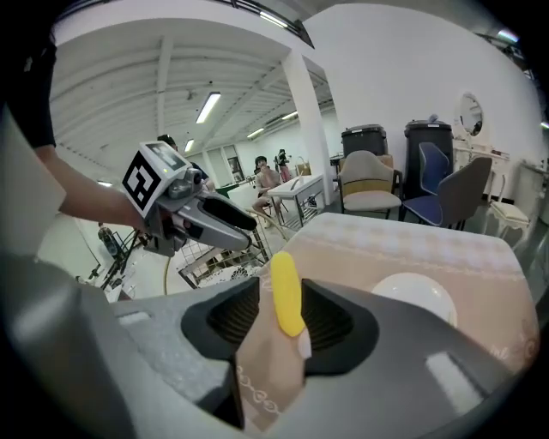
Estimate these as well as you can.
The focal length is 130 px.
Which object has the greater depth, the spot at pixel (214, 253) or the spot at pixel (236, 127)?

spot at pixel (236, 127)

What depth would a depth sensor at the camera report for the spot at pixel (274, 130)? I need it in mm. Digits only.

4986

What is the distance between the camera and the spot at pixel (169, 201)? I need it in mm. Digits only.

123

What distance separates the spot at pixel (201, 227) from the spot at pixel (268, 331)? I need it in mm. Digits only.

193

